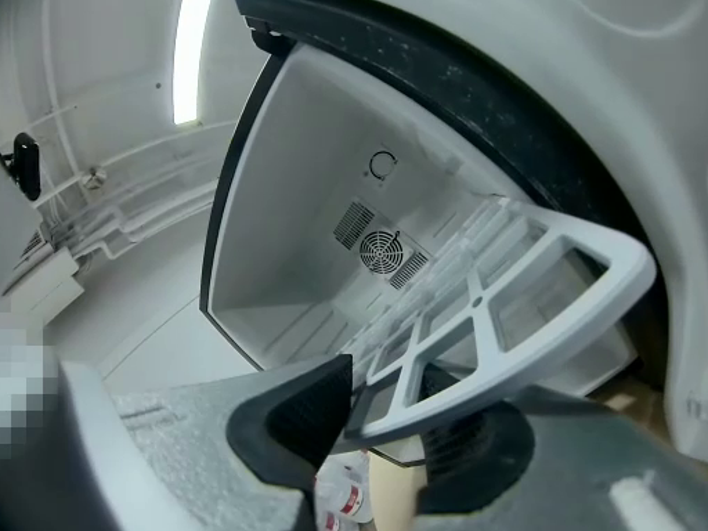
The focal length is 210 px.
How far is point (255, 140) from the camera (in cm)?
15.6
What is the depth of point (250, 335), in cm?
29.1
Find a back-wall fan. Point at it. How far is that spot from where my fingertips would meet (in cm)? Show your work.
Where the fingertips would meet: at (372, 352), depth: about 10.7 cm
Back-wall fan: at (383, 246), depth: about 37.1 cm
Forward = object depth - fingertip depth = 37.1 - 10.7 = 26.4 cm
Right of the fingertips: about 0.4 cm
Down from the fingertips: about -6.6 cm
Straight-line distance = sqrt(forward^2 + right^2 + down^2) = sqrt(26.4^2 + 0.4^2 + (-6.6)^2) = 27.2 cm
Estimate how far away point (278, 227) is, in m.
0.298
